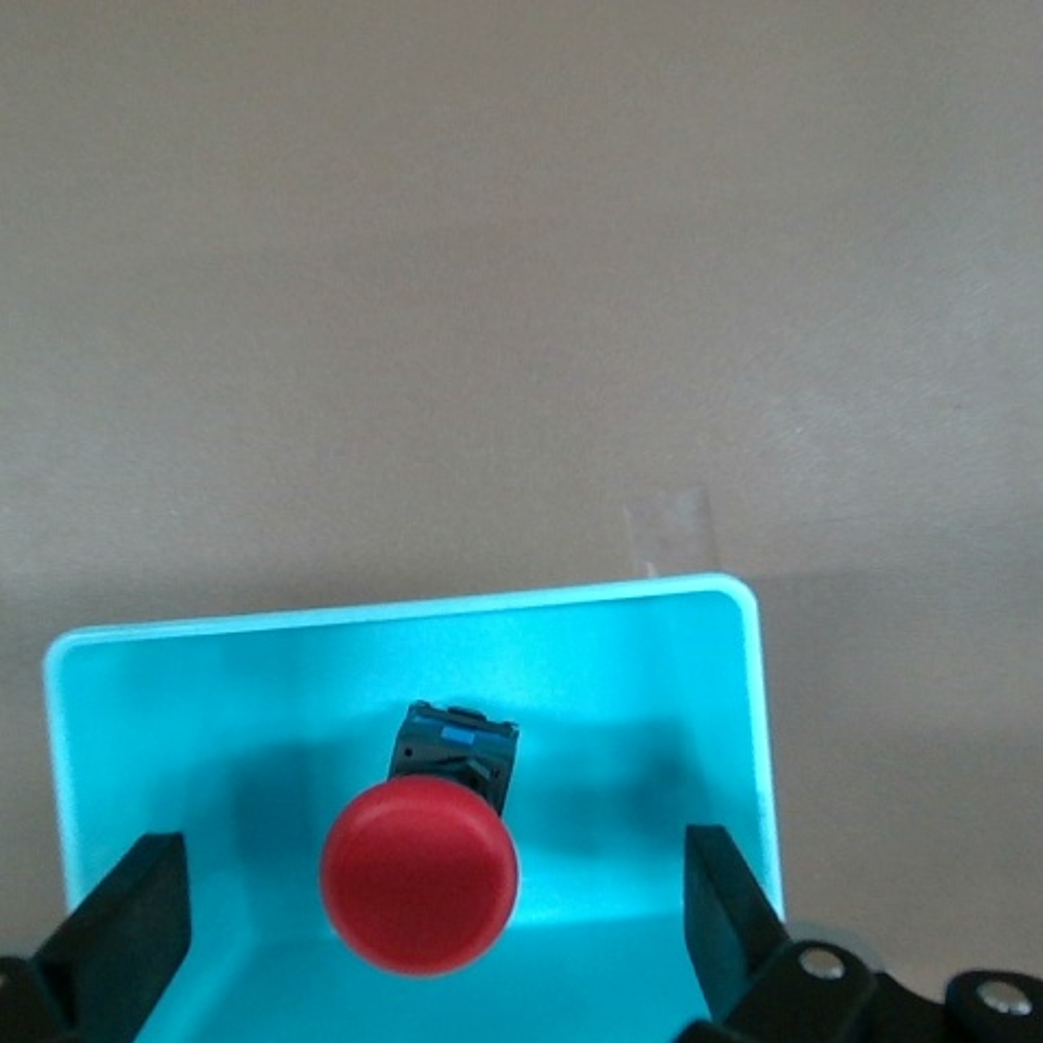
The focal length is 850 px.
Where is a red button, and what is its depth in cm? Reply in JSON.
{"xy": [422, 878], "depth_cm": 16.5}
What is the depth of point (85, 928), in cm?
11.7
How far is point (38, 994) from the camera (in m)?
0.102
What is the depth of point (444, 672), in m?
0.242
